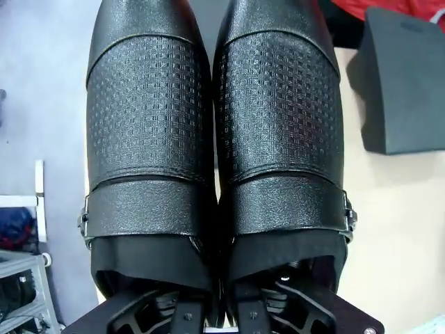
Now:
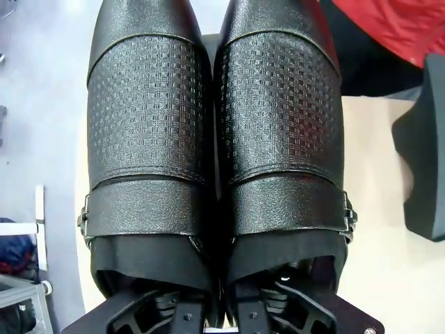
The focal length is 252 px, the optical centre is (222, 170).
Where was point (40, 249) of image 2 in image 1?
[40, 222]
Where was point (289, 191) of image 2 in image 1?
moved
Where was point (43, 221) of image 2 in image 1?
[43, 194]
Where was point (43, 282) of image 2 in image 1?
[43, 254]
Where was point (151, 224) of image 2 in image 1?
moved
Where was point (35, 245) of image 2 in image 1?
[35, 218]
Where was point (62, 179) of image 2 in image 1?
[61, 153]
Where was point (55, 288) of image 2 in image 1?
[54, 260]
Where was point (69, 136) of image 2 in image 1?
[67, 112]
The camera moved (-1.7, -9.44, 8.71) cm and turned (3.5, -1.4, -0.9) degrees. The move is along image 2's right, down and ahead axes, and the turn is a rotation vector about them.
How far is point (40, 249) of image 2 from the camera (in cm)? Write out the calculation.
In image 1: (40, 222)
Lens distortion: too large to triangulate
Depth by eye ~ 123.7 cm
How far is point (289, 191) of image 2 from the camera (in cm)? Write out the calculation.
In image 1: it moved, so can't triangulate
Depth by eye ~ 10.9 cm
